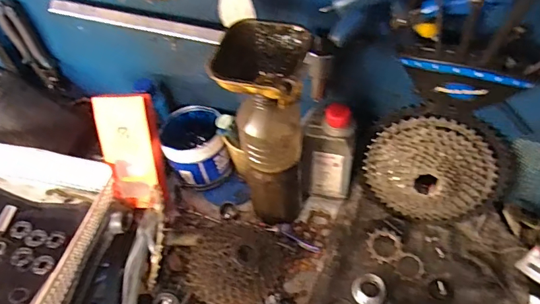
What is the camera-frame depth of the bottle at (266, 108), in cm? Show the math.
Opposite edges: (282, 22), (267, 223)
Real size parallel to the image plane: about 25.2 cm
Size in the image = sqrt((282 - 267)^2 + (223 - 22)^2) = 202 px
Focal length: about 430 px
Depth = focal length * real size / size in the image = 430 * 25.2 / 202 = 53.6 cm
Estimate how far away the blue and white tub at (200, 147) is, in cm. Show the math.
Opposite edges: (196, 105), (197, 189)
Real size parallel to the image plane: about 13.5 cm
Size in the image = sqrt((197 - 196)^2 + (189 - 105)^2) = 84 px
Depth = focal length * real size / size in the image = 430 * 13.5 / 84 = 69.1 cm
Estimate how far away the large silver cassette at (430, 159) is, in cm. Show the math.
Opposite edges: (361, 168), (499, 168)
Real size parallel to the image plane: about 18.7 cm
Size in the image = 499 - 361 = 138 px
Depth = focal length * real size / size in the image = 430 * 18.7 / 138 = 58.3 cm
